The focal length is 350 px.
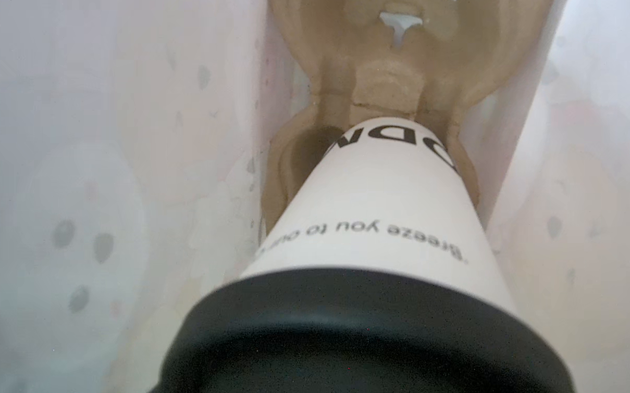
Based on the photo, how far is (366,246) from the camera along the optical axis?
0.064 metres

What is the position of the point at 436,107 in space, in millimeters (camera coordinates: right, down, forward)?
(57, -38, 153)

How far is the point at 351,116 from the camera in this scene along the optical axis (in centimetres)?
16.0

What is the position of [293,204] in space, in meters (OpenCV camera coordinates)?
(-0.005, 0.002, 0.092)

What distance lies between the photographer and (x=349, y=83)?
15.7 cm

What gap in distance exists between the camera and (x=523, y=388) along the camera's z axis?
53mm

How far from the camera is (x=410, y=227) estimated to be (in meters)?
0.070

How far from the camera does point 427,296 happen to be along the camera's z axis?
2.17 inches

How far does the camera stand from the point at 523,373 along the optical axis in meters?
0.052

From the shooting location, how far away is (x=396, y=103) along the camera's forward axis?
15.4 centimetres

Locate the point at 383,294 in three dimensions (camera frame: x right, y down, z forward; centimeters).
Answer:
(1.1, 1.4, 5.6)

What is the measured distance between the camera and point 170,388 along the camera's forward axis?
7.1 centimetres
